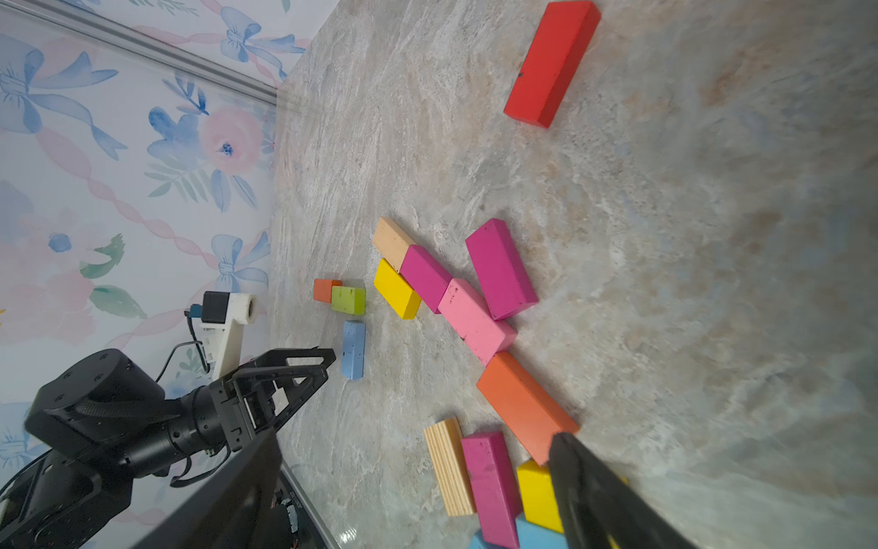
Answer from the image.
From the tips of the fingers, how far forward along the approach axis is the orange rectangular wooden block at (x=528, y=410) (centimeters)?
7.2 centimeters
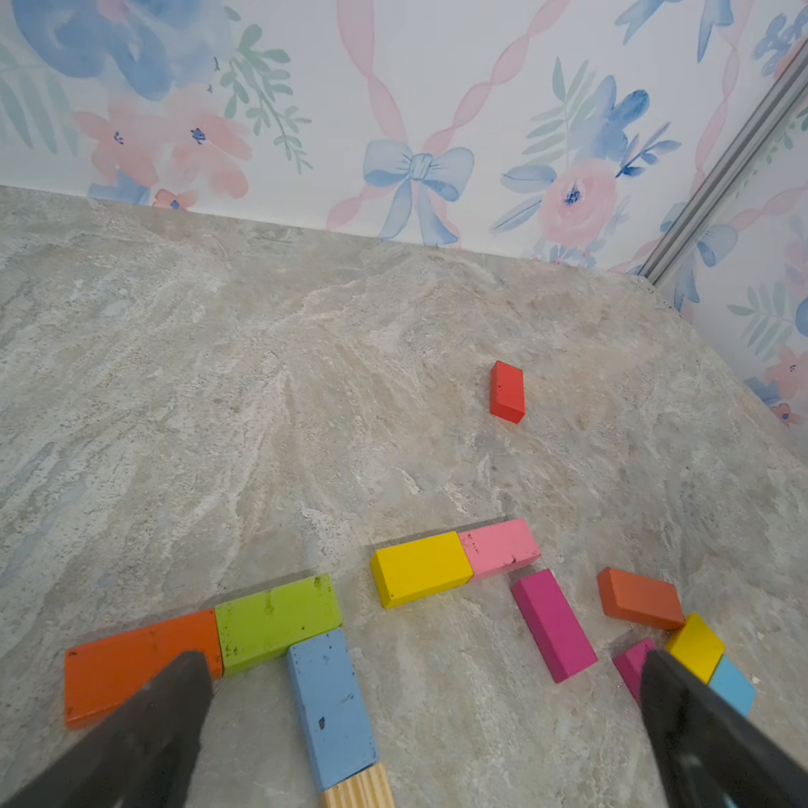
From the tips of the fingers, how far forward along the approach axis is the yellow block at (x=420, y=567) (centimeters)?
14.2 centimeters
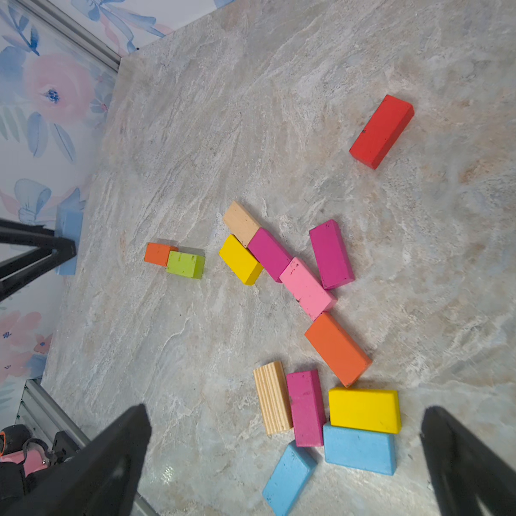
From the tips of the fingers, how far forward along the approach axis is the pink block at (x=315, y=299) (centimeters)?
17.8 centimeters
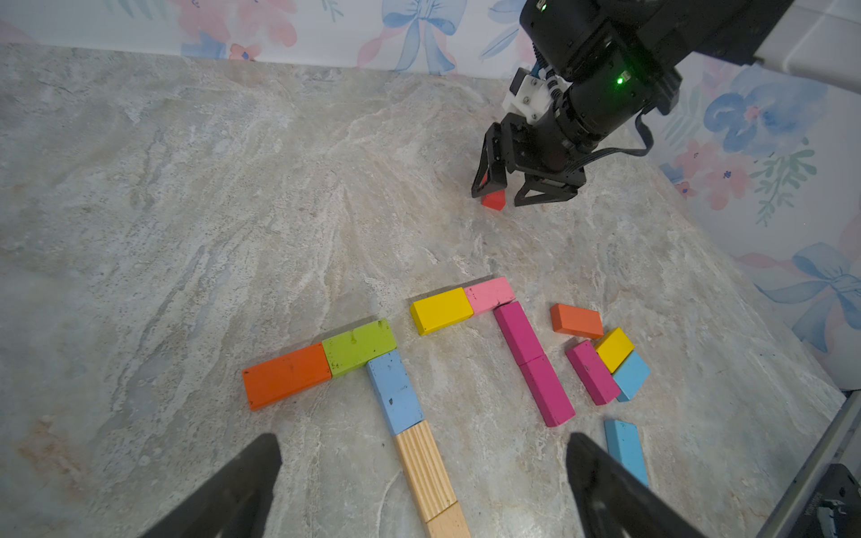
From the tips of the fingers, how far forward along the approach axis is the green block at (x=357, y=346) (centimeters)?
14.0 centimeters
